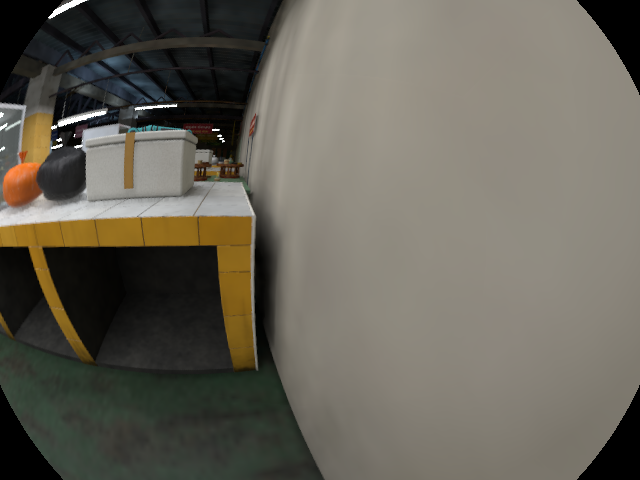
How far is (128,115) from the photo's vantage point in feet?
13.78

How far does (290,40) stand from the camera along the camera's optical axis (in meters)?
0.76

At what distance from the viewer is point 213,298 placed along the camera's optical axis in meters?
1.33

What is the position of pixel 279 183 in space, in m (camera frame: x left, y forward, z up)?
(0.153, 0.769, 0.213)

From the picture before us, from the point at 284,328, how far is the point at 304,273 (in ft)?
1.11

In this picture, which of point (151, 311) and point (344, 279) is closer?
point (344, 279)

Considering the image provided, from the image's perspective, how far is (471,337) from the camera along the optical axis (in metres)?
0.14

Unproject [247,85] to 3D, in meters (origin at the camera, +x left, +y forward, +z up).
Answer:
(1.997, 4.510, 4.255)

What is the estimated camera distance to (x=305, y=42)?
53.9 centimetres

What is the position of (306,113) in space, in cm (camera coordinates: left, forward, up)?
(3.7, 51.3, 35.0)

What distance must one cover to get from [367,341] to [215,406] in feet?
2.88

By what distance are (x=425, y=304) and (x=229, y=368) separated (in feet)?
3.37

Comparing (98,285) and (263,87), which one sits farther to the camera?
(263,87)

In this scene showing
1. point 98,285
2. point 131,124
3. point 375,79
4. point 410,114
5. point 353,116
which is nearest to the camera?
point 410,114

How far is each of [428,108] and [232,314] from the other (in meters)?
0.85

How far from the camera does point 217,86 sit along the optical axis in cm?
471.5

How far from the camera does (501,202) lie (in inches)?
4.83

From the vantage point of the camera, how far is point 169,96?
4.88m

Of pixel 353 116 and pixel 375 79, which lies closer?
pixel 375 79

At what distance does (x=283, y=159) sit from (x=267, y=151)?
0.40 metres

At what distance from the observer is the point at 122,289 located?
1.02 metres

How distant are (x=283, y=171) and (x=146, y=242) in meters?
0.53

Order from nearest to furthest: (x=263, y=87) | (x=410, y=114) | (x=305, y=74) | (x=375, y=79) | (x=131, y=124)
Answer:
(x=410, y=114) → (x=375, y=79) → (x=305, y=74) → (x=263, y=87) → (x=131, y=124)
